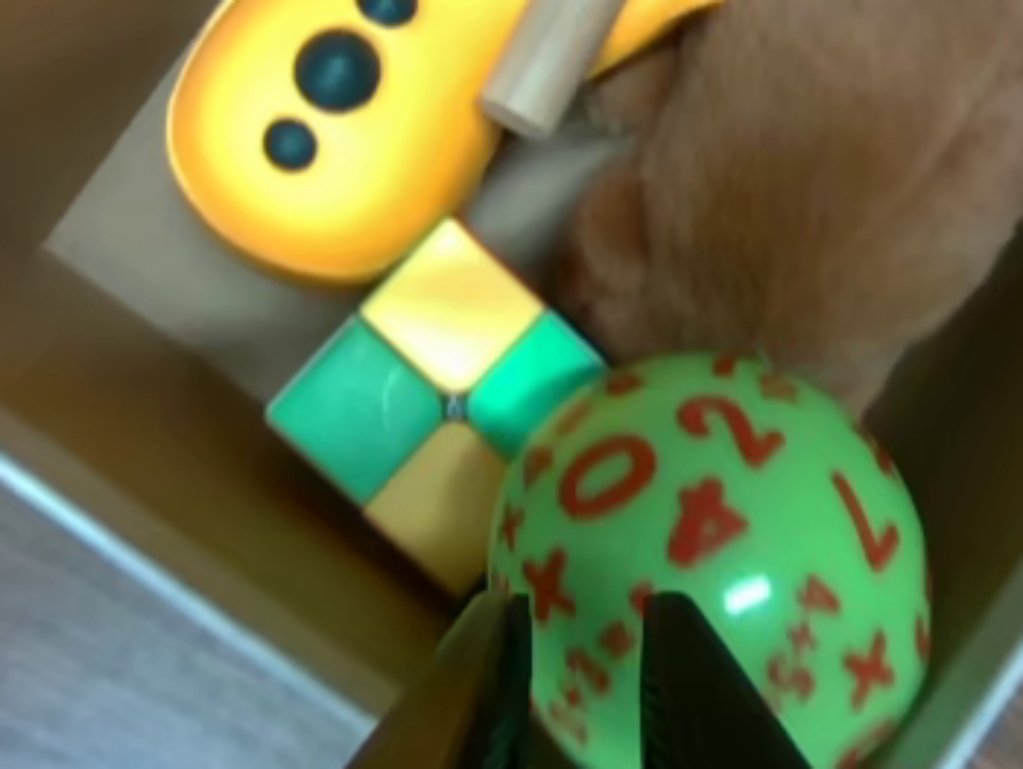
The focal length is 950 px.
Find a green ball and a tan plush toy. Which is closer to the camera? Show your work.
Green ball: pixel (702, 483), depth ≈ 11.8 cm
Tan plush toy: pixel (852, 118), depth ≈ 14.0 cm
Comparison: 11.8 < 14.0
Closer to the camera: green ball
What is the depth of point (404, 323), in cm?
16.8
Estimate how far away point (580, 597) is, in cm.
11.7
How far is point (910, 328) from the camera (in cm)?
15.1
